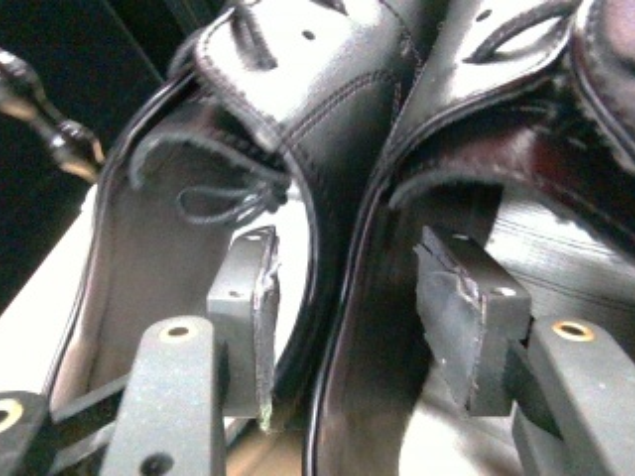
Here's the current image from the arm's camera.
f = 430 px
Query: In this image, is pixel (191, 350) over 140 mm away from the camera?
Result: No
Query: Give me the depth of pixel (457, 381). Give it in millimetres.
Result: Somewhere near 85 mm.
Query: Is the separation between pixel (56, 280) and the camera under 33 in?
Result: Yes
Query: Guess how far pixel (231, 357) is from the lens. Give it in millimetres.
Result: I'd say 77 mm.
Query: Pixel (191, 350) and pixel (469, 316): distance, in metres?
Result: Looks like 0.050 m.
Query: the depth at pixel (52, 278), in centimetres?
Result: Approximately 43.7 cm.
